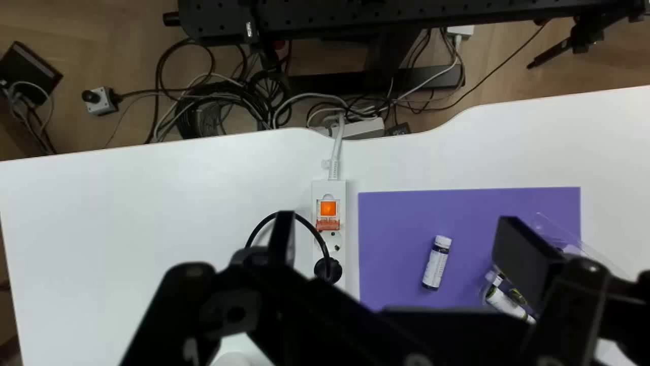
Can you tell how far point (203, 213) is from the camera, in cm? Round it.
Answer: Roughly 56 cm.
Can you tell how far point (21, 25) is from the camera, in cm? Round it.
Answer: Roughly 127 cm.
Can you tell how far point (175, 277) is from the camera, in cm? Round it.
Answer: Roughly 10 cm.
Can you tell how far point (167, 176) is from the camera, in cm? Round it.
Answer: Roughly 56 cm.
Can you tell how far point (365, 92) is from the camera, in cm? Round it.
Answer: Roughly 124 cm.
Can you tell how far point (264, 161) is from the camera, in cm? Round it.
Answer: Roughly 56 cm.
